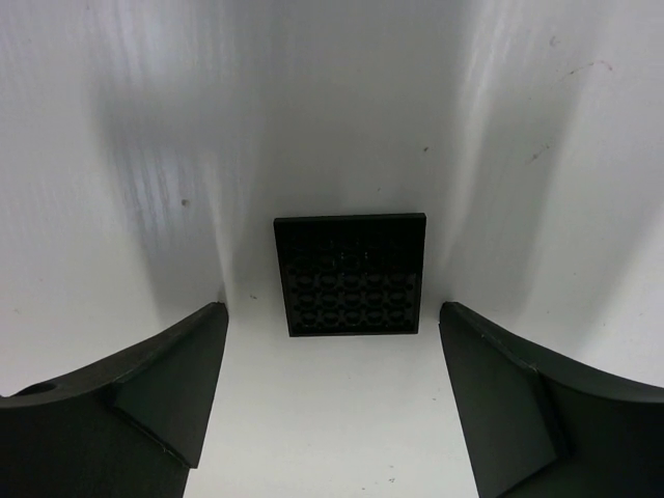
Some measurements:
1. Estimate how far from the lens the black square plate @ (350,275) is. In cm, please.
13.8
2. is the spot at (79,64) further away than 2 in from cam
Yes.
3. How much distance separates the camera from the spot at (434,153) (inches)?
4.6
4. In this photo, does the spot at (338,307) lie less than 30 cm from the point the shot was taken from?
Yes.
